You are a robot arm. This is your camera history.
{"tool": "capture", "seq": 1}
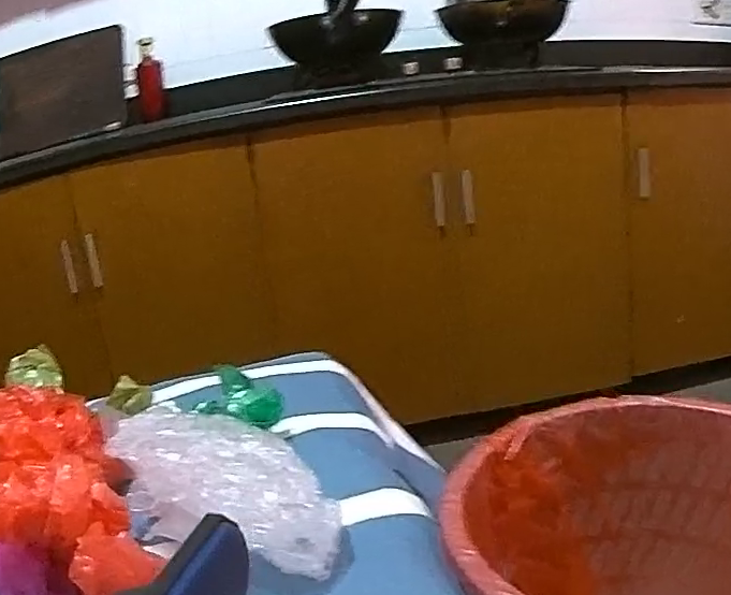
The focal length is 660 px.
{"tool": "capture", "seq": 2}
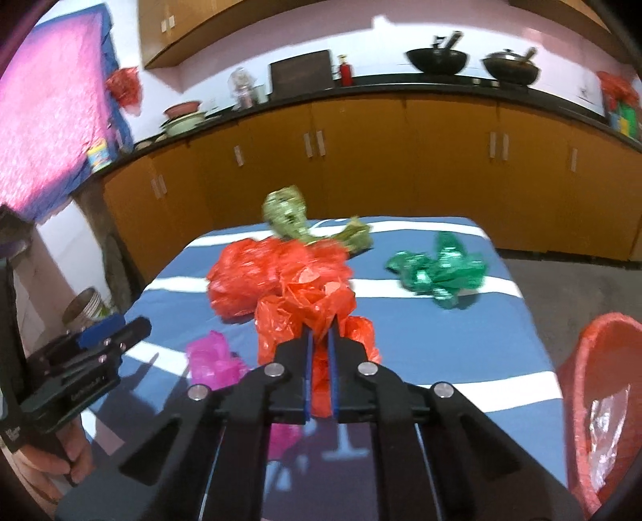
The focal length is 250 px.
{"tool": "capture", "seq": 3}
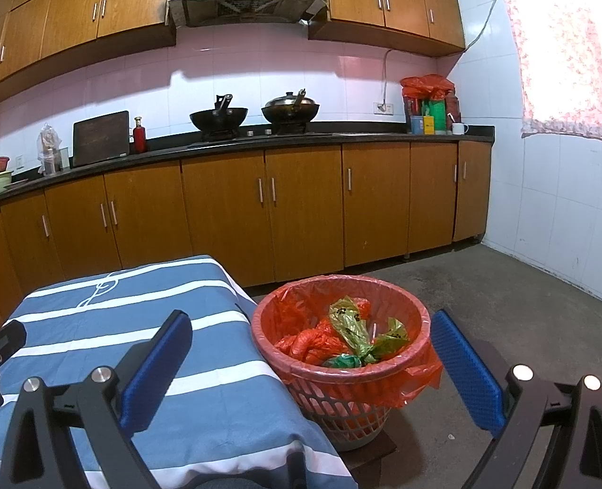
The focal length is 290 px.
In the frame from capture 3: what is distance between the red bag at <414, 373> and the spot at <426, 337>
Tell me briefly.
They're about 0.06 meters apart.
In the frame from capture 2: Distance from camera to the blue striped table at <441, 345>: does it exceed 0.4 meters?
no
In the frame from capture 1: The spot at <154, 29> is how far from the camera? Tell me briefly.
The camera is 1.66 meters from the spot at <154, 29>.
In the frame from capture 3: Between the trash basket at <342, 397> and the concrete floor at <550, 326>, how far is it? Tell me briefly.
~1.22 meters
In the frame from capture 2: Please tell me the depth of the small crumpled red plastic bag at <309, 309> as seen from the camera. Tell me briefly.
The small crumpled red plastic bag at <309, 309> sits about 0.12 meters away.
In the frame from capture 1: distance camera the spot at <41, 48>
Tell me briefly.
That's 1.61 meters.
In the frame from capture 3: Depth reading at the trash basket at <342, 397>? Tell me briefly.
0.33 meters from the camera.
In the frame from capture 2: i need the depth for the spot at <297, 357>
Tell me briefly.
I'd estimate 0.09 meters.
